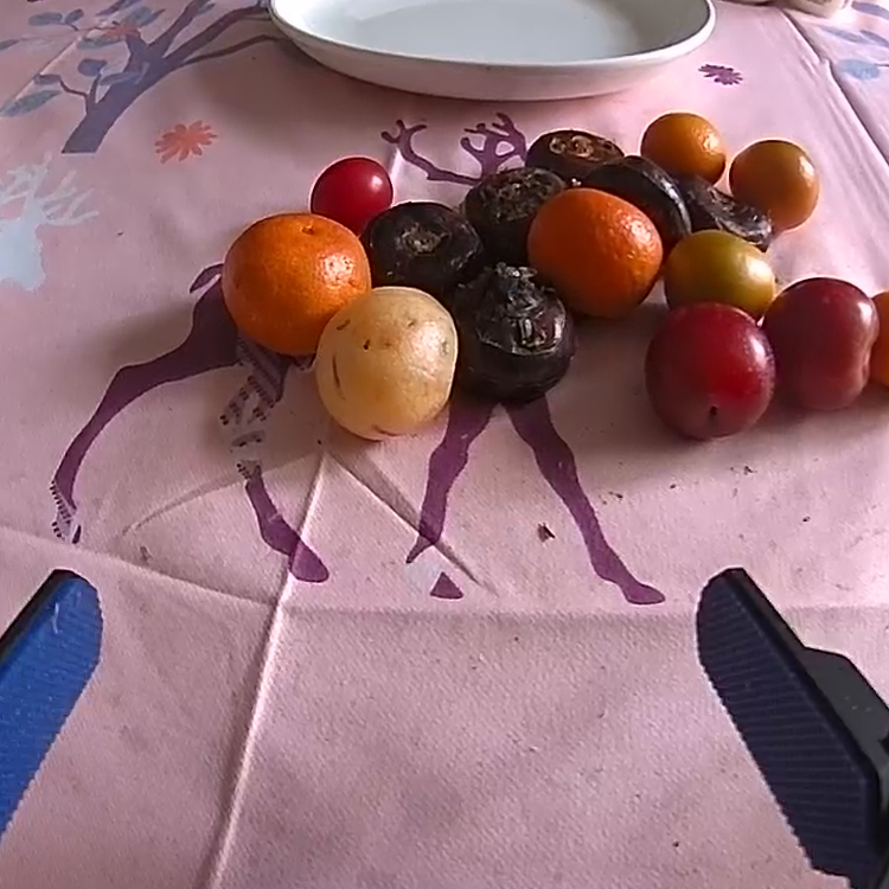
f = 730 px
### For this photo, is the white plate or the pale yellow fruit @ 390,347 closer to the camera? Format: JSON
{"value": "pale yellow fruit"}

### Please work out how wide the pale yellow fruit @ 390,347 is. In centimetres, please. Roughly is fine. Format: JSON
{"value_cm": 4}

### Let me know the depth of the small red tomato @ 350,192. In centimetres, please. Roughly is fine. Format: JSON
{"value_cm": 26}

